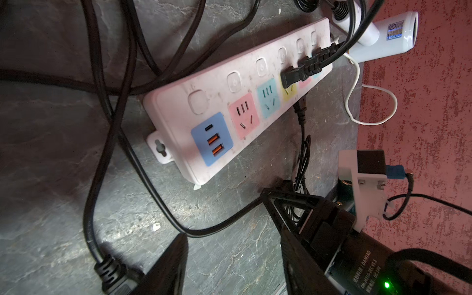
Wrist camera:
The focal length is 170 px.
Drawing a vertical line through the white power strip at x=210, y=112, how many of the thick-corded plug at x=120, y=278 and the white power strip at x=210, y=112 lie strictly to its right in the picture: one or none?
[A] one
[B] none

B

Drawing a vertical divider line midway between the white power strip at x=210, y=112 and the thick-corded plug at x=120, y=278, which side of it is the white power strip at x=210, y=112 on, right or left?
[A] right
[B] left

A

